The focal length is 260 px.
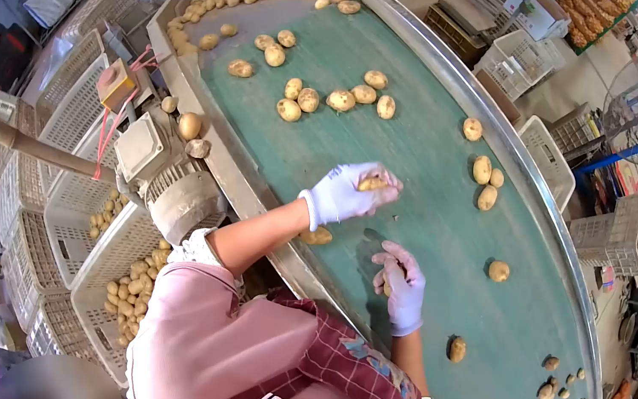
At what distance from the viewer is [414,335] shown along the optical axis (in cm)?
36.3

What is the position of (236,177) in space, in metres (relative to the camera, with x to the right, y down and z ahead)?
(-0.141, -0.038, 0.433)

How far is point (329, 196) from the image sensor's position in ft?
1.121

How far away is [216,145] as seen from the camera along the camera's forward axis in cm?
44.1

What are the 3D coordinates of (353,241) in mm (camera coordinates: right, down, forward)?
(63, 77, 480)

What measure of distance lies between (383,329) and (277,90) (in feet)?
1.744

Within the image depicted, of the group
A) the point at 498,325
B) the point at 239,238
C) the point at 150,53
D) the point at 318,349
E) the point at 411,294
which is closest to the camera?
the point at 318,349

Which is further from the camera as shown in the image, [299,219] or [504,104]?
[504,104]

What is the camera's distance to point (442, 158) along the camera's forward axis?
514 mm

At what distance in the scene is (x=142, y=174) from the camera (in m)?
0.367

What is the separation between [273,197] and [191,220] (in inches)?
6.07

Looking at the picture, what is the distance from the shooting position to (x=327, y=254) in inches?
18.62

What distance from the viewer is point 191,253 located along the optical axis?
33.2 centimetres

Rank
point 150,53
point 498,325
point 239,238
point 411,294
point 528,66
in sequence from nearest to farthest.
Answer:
point 239,238
point 411,294
point 498,325
point 150,53
point 528,66

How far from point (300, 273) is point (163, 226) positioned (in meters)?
0.248

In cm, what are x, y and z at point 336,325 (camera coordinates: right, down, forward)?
(1.9, 16.1, 31.0)

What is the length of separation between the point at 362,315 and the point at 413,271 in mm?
139

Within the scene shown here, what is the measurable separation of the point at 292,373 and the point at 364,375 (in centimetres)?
9.0

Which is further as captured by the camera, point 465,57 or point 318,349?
point 465,57

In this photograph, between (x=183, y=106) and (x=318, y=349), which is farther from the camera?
(x=183, y=106)

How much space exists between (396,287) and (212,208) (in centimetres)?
32.2

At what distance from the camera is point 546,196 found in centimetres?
46.4

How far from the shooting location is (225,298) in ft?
0.977
